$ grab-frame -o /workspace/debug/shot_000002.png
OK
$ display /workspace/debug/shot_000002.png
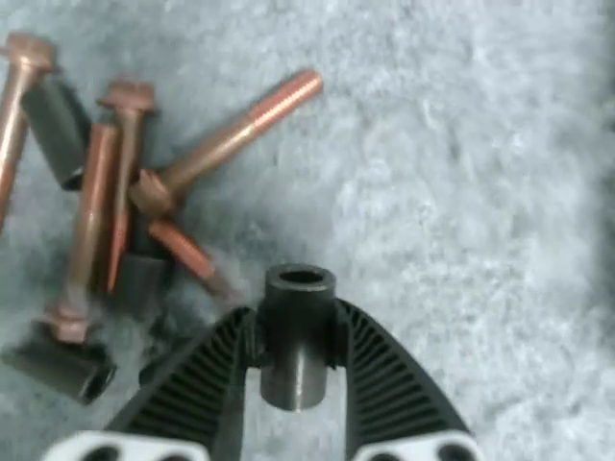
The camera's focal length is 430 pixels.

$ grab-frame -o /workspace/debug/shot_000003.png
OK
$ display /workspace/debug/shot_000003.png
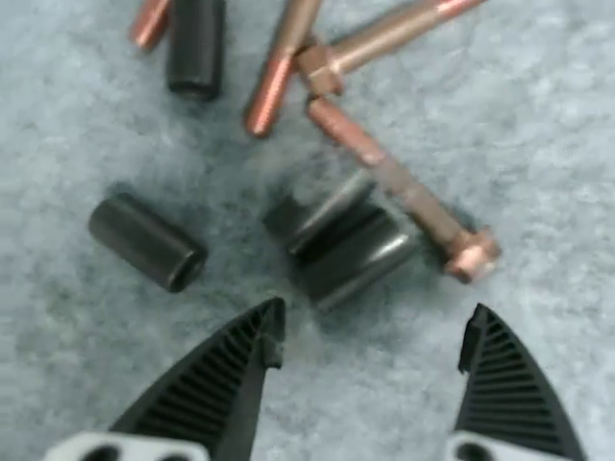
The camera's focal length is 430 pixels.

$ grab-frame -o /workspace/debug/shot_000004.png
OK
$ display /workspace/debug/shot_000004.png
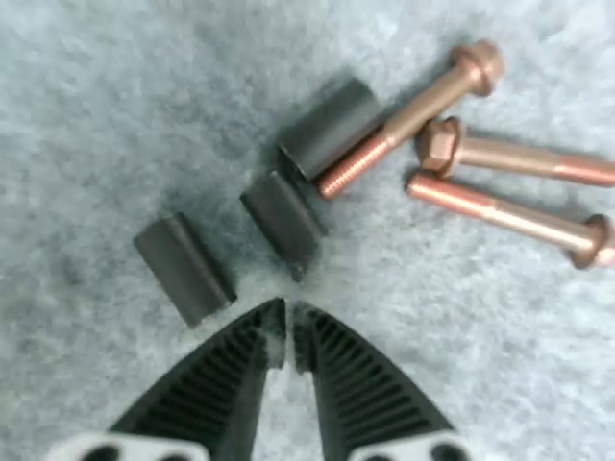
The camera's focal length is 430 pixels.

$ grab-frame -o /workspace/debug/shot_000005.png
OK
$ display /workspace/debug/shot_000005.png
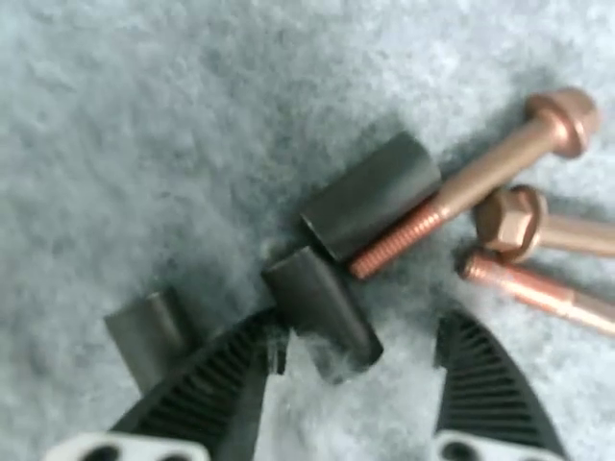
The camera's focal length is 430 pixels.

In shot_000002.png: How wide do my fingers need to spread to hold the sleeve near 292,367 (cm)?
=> 2.0 centimetres wide.
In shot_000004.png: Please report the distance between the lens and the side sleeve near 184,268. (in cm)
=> Approximately 13.5 centimetres.
